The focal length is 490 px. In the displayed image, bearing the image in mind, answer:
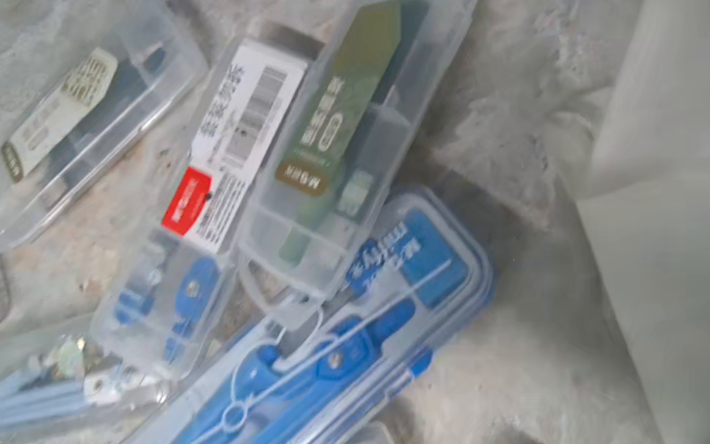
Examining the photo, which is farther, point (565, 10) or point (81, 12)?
point (81, 12)

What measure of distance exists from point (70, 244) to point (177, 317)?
83 millimetres

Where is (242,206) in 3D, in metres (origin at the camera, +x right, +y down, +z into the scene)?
(-0.042, -0.006, 0.188)

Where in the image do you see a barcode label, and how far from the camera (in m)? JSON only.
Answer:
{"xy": [254, 117], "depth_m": 0.193}

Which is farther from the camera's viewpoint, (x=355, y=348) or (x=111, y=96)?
(x=111, y=96)

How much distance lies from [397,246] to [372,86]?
0.05 meters

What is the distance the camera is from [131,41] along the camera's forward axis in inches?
9.31

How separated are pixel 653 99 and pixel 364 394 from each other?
0.14 m

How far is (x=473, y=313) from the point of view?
16.6 centimetres

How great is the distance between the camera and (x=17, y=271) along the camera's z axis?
242 millimetres

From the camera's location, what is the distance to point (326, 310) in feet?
0.57

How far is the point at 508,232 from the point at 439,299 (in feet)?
0.13

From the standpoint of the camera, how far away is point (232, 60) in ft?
0.66

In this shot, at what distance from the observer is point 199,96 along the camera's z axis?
8.77 inches

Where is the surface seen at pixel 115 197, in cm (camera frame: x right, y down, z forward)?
(-11.0, -1.1, 22.9)

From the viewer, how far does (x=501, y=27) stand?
187mm

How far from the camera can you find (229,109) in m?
0.20

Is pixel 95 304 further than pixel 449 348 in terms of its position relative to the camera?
Yes
